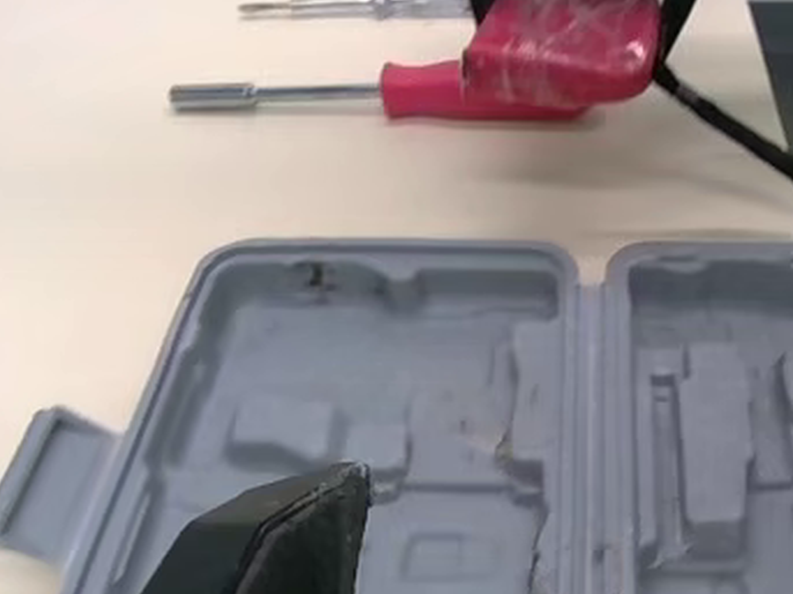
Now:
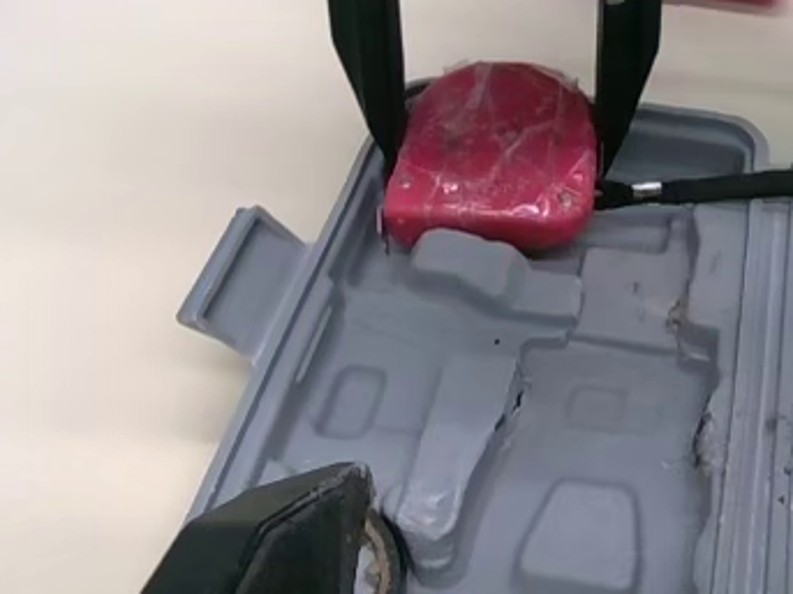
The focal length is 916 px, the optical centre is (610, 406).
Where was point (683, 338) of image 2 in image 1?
[511, 473]
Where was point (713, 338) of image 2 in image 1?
[538, 471]
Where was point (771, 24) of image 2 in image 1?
[579, 137]
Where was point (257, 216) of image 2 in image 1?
[58, 416]
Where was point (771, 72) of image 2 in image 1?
[586, 186]
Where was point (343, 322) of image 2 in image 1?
[165, 507]
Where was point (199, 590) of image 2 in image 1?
on the gripper
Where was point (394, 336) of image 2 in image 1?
hidden
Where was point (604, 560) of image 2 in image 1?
out of view
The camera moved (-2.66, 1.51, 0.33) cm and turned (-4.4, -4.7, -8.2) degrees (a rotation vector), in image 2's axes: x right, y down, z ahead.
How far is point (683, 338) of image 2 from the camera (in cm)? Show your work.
Match in image 1: (511, 473)
Lens distortion: small
Without the rotation = (511, 473) rotated by (4.4, 4.7, 8.2) degrees = (583, 393)
Disparity in x = 583 − 683 = -100 px
Pixels from centre = 583 − 610 = -27 px
Depth = (focal length × move right − pixels from centre × move ahead) / disparity = (916 × (-2.66) − (-27) × 0.33) / (-100) = (-2436.56 − (-8.91)) / (-100) = -2427.65 / (-100) = 24.3 cm
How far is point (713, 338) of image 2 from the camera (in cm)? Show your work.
Match in image 1: (538, 471)
Lens distortion: small
Without the rotation = (538, 471) rotated by (4.4, 4.7, 8.2) degrees = (610, 395)
Disparity in x = 610 − 713 = -103 px
Pixels from centre = 610 − 610 = 0 px
Depth = (focal length × move right − pixels from centre × move ahead) / disparity = (916 × (-2.66) − 0 × 0.33) / (-103) = (-2436.56 − 0) / (-103) = -2436.56 / (-103) = 23.7 cm
